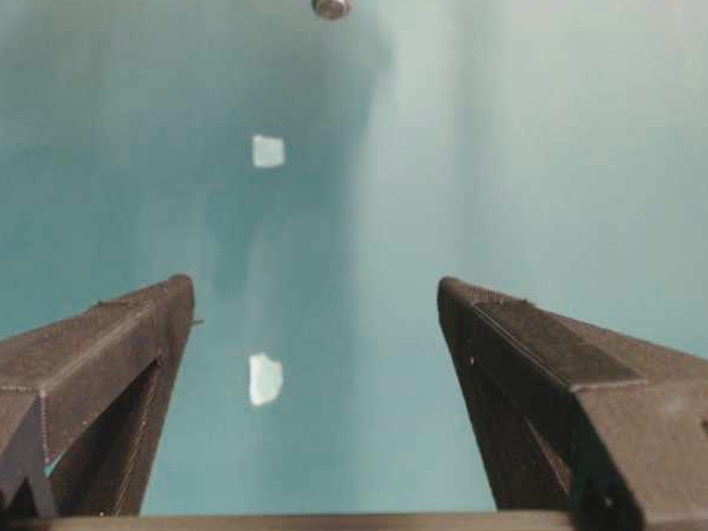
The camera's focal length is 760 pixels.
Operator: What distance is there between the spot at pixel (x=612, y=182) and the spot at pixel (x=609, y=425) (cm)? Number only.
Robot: 22.9
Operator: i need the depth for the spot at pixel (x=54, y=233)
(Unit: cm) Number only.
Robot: 26.1
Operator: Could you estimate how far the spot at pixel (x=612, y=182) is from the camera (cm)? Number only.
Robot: 28.8
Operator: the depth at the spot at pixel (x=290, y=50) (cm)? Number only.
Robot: 29.3
